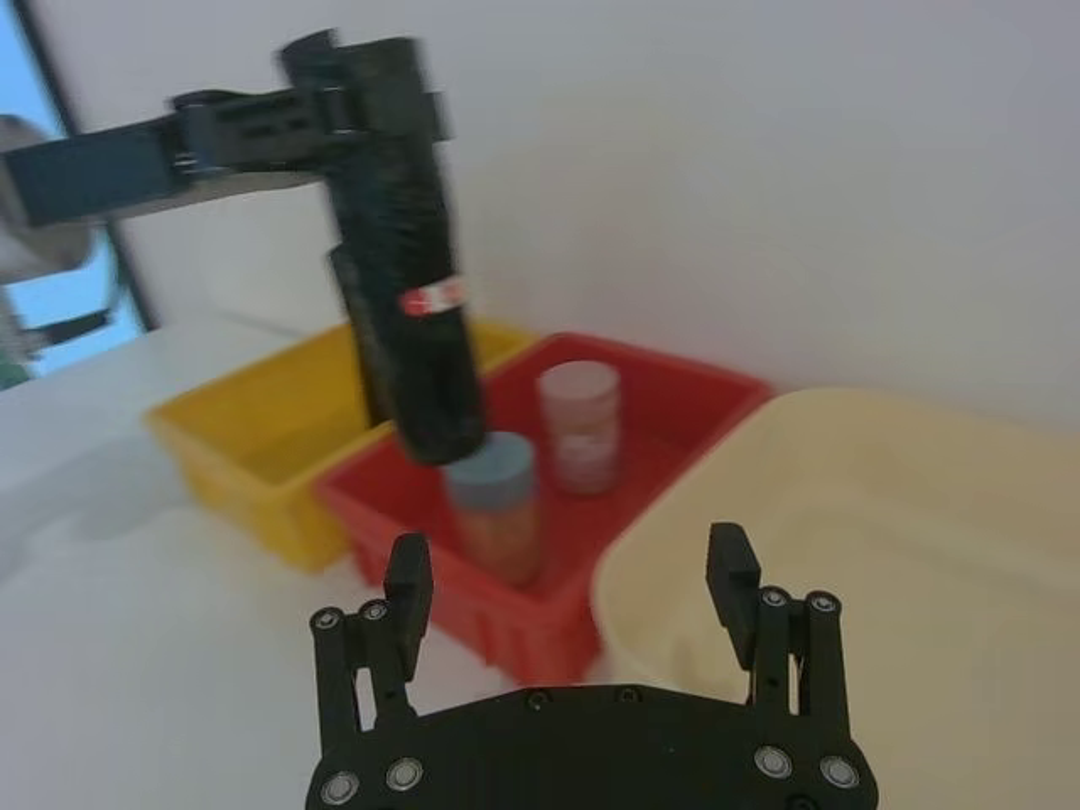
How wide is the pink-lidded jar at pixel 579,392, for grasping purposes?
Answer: 4.7 centimetres.
